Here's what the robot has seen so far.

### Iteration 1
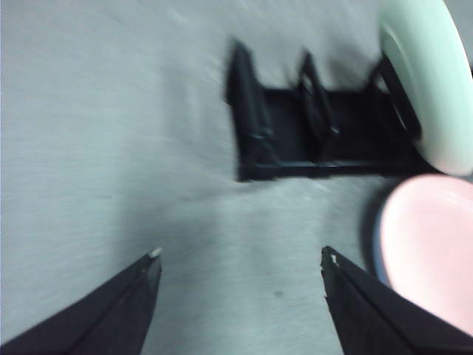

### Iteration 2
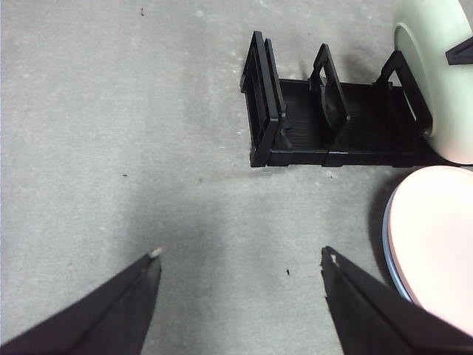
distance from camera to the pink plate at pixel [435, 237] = 358 millimeters
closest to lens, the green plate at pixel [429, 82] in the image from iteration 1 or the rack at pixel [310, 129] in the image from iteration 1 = The green plate
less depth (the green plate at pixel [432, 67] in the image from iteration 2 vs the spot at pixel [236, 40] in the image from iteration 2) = The green plate at pixel [432, 67] in the image from iteration 2
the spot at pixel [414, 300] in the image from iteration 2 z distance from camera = 302 millimeters
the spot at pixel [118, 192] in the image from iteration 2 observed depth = 318 millimeters
